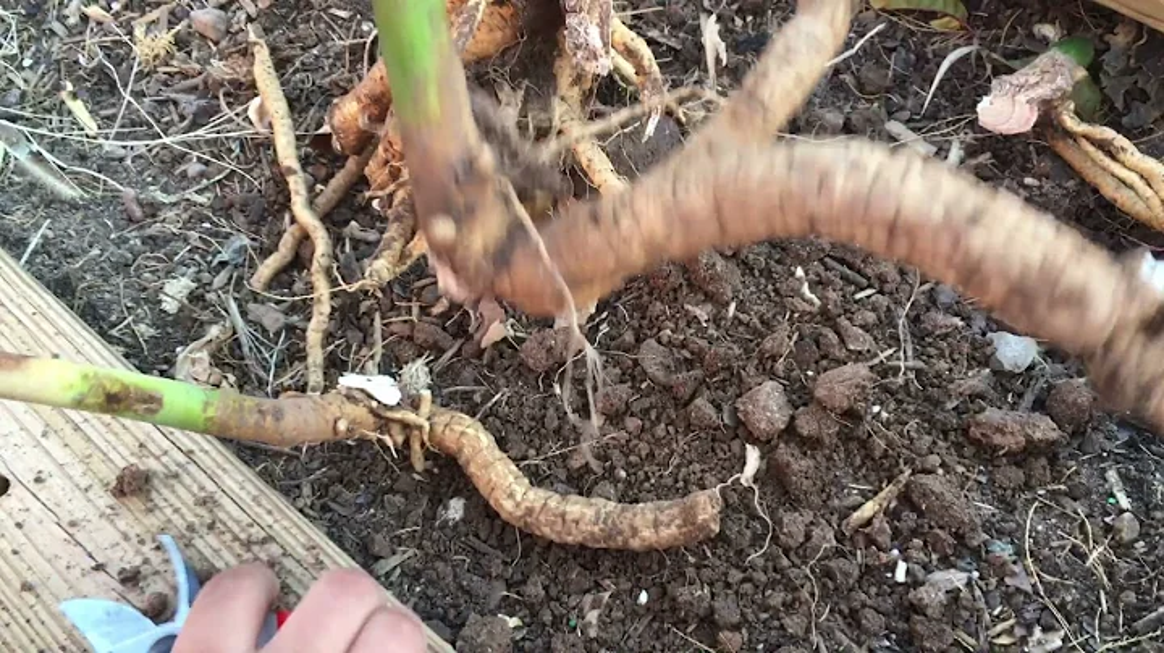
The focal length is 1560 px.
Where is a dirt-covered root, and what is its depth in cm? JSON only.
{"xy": [298, 209], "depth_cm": 103.8}
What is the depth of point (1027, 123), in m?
1.040
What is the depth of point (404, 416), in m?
0.937
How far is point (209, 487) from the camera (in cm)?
93.3
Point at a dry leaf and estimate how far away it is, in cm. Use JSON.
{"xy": [712, 46], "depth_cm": 101.9}
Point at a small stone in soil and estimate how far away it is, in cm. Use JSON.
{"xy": [1012, 430], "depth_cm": 95.8}
